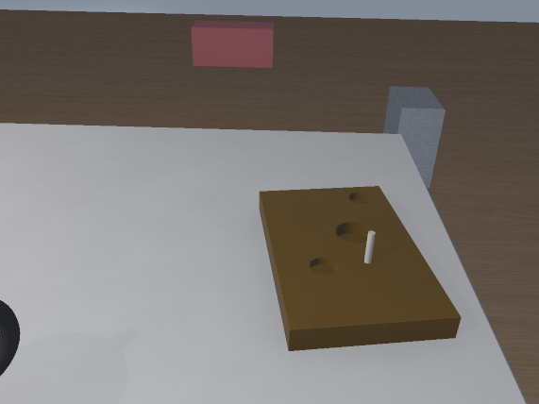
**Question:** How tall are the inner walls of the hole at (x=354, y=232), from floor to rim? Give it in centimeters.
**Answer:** 1.1

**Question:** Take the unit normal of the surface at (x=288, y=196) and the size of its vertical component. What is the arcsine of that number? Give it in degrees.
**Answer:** 90

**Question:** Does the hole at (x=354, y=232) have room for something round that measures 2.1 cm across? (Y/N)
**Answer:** Y

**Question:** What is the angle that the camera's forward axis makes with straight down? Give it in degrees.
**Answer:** 60

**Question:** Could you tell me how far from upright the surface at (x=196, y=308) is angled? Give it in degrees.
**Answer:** 90

